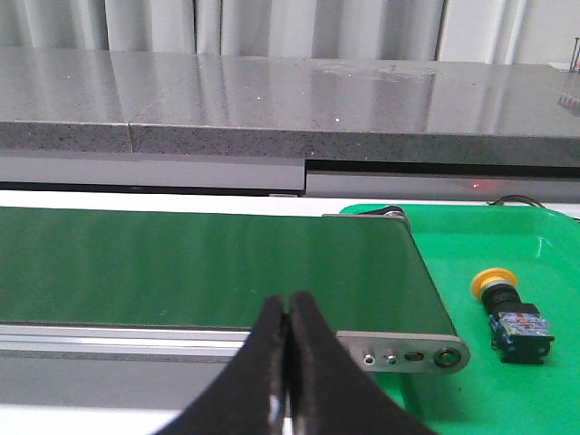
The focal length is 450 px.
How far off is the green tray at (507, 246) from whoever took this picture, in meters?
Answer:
Close to 0.498m.
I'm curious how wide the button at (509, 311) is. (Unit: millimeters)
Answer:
38mm
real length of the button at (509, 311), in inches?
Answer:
I make the button at (509, 311) about 3.2in.
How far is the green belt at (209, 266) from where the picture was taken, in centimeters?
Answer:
The green belt at (209, 266) sits about 32.8cm away.
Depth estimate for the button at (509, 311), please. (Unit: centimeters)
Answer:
Around 34.7cm.
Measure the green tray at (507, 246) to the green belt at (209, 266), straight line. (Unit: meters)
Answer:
Somewhere around 0.346m.
